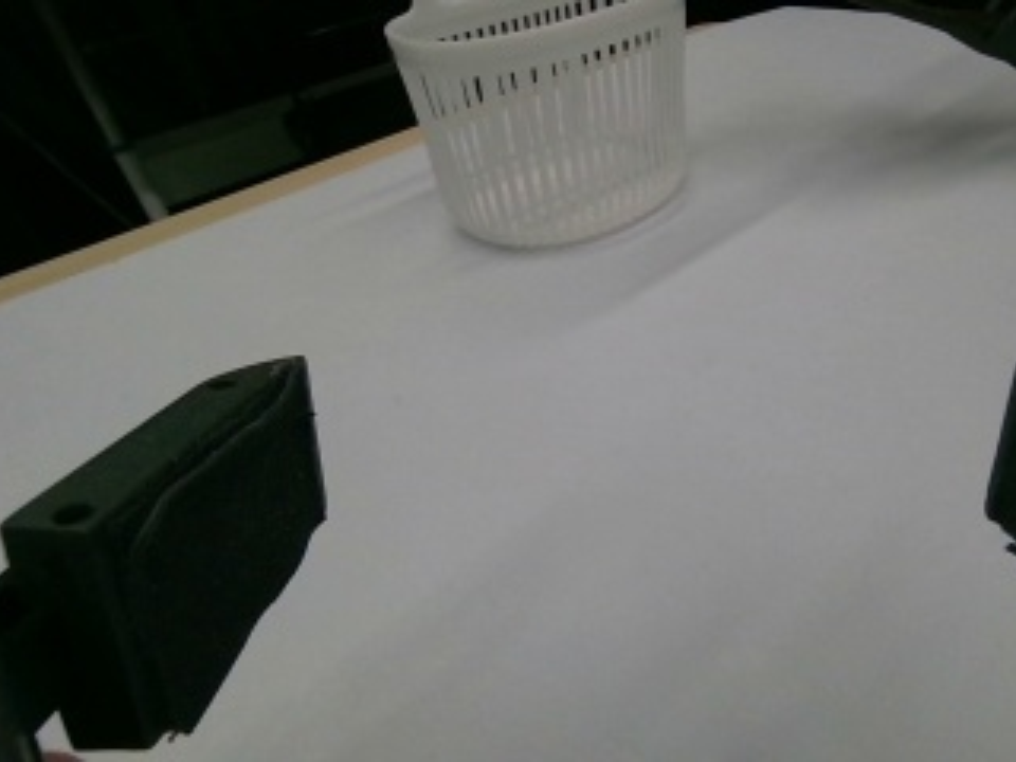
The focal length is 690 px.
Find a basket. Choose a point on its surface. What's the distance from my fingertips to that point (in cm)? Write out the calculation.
Where the fingertips would meet: at (668, 393), depth: about 11.2 cm
Basket: at (544, 119), depth: about 29.2 cm
Ahead = object depth - fingertip depth = 29.2 - 11.2 = 18.0 cm
Right of the fingertips: about -3.6 cm
Down from the fingertips: about -11.3 cm
Straight-line distance = sqrt(ahead^2 + right^2 + down^2) = sqrt(18.0^2 + (-3.6)^2 + (-11.3)^2) = 21.6 cm
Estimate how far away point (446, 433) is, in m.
0.23
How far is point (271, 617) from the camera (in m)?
0.18
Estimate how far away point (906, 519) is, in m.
0.18
